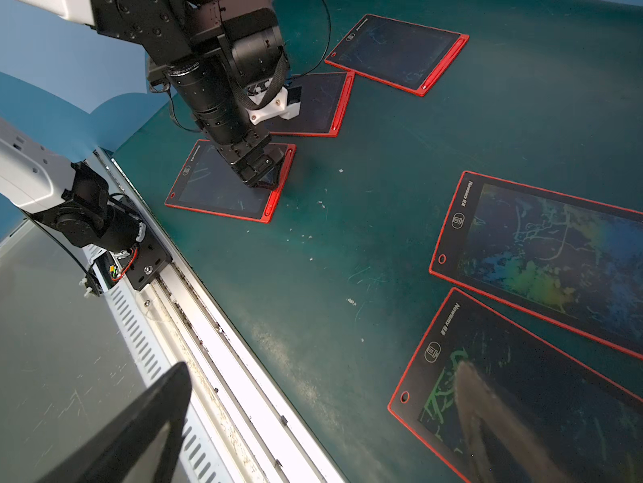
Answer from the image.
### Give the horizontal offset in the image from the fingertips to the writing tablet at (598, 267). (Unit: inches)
11.7 inches right or so.

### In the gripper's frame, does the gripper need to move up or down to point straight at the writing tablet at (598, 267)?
It's down in the gripper's frame.

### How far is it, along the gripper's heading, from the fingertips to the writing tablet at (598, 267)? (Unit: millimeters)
It's 177 millimeters.

